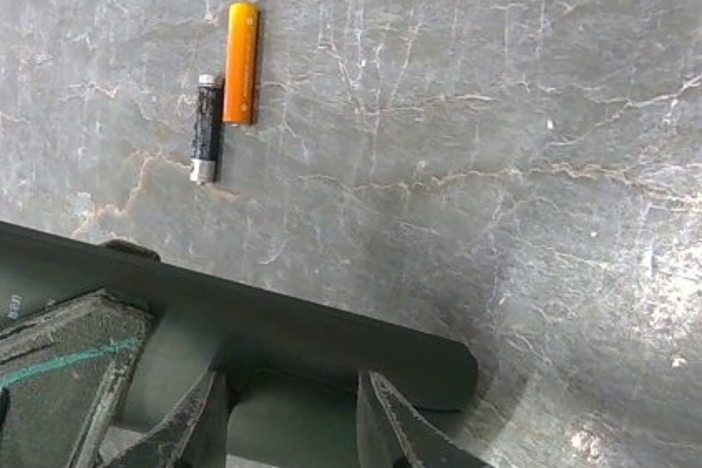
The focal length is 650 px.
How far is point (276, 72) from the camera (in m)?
0.23
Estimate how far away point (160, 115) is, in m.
0.30
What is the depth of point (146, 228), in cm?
31.3
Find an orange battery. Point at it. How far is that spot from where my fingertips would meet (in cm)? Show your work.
Where the fingertips would meet: pixel (292, 387), depth ≈ 14.9 cm
Orange battery: pixel (244, 12), depth ≈ 23.5 cm
Forward = object depth - fingertip depth = 23.5 - 14.9 = 8.6 cm
Right of the fingertips ≈ -1.9 cm
Down from the fingertips ≈ -12.6 cm
Distance = √(forward² + right² + down²) = √(8.6² + (-1.9)² + (-12.6)²) = 15.4 cm
